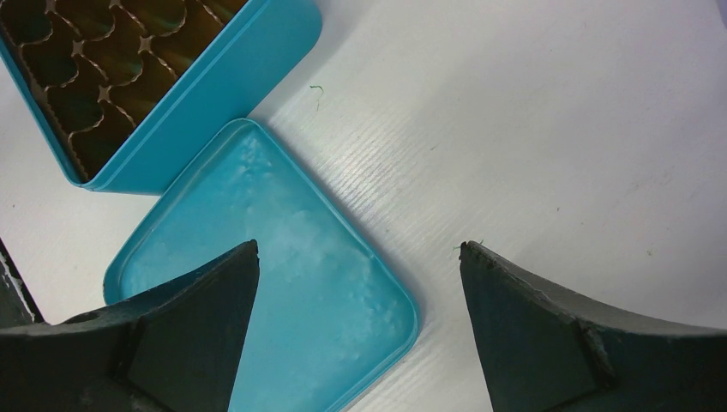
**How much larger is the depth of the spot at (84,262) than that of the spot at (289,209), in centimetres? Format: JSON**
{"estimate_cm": 6.4}

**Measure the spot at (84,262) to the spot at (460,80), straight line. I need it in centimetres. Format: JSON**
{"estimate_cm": 32.1}

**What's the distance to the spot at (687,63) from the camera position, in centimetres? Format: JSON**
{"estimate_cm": 17.4}

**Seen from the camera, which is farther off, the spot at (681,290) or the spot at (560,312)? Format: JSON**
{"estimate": "spot at (681,290)"}

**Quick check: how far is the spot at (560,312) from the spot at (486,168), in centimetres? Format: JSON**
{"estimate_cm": 13.4}

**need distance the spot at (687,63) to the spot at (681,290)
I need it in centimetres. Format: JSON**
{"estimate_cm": 10.7}

